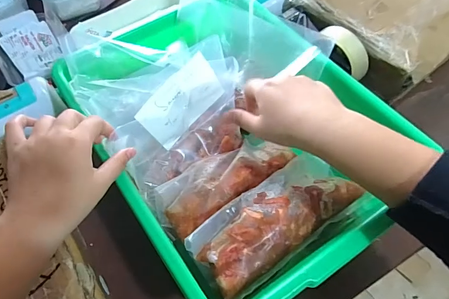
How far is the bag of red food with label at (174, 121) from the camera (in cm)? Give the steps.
Endpoints: (237, 62), (134, 180)
Physical span ≈ 19.9 cm
Span in the image = √((237 − 134)² + (180 − 62)²) = 157 px
Focal length ≈ 330 px
Depth = focal length × physical span ÷ span in the image = 330 × 19.9 ÷ 157 = 41.8 cm
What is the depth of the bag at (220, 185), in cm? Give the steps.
Endpoints: (174, 234), (290, 149)
Physical span ≈ 18.0 cm
Span in the image = √((290 − 174)² + (234 − 149)²) = 144 px
Depth = focal length × physical span ÷ span in the image = 330 × 18.0 ÷ 144 = 41.2 cm
